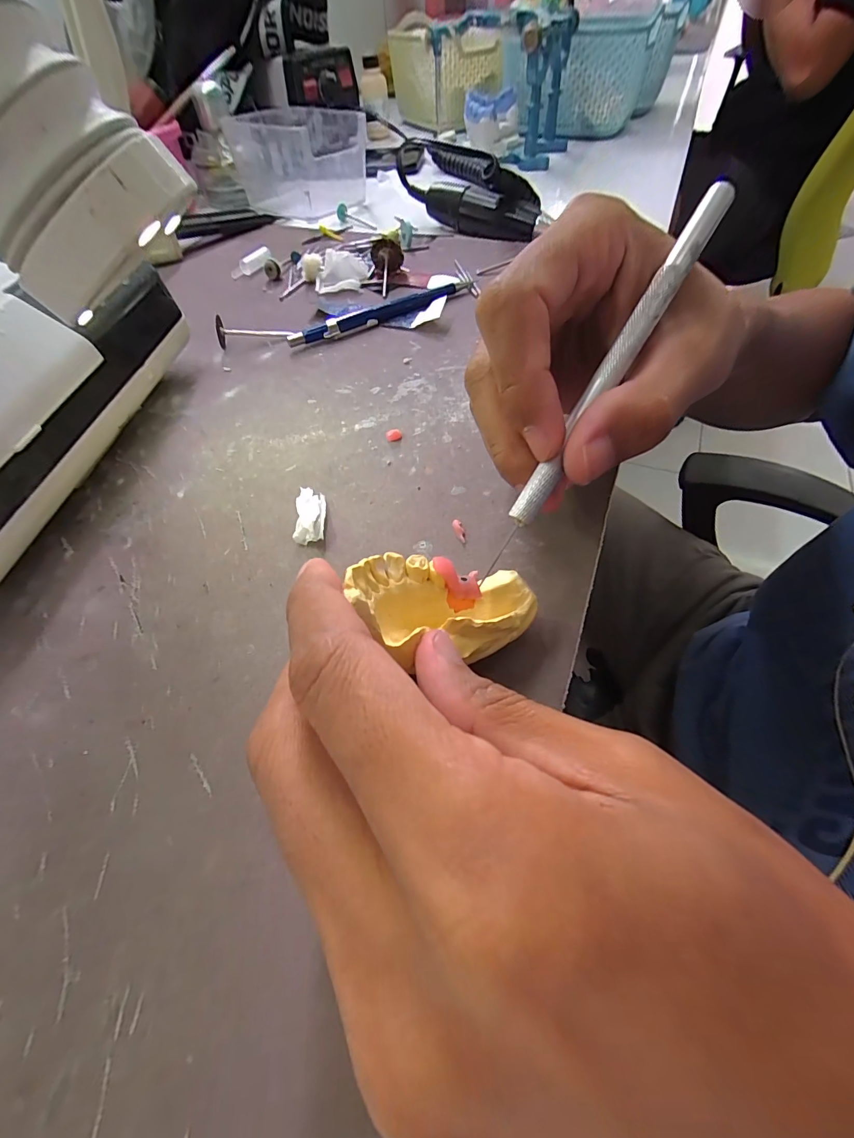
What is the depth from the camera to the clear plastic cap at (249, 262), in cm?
32.9
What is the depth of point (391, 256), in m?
0.30
